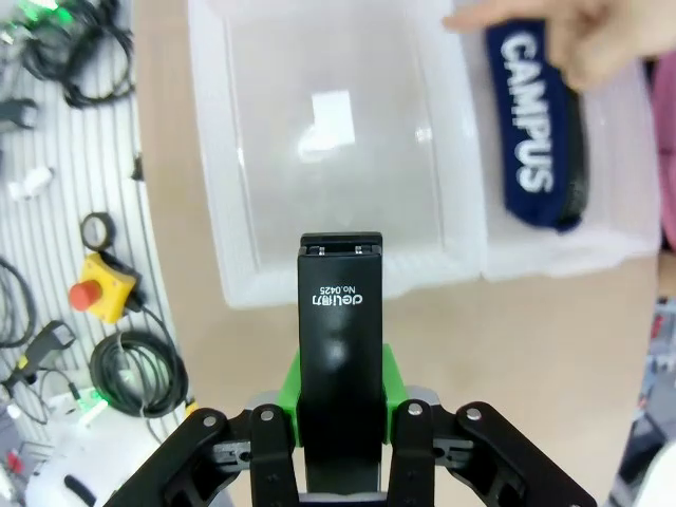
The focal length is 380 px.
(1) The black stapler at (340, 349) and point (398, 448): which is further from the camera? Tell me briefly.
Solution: Farther: the black stapler at (340, 349)
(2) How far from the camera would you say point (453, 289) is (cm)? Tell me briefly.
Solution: That's 38.2 centimetres.
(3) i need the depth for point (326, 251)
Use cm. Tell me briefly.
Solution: The camera is 12.1 centimetres from point (326, 251).
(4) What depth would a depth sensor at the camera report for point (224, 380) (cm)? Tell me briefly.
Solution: Around 40.3 centimetres.
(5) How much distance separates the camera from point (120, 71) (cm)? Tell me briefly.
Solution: It's about 45.8 centimetres away.
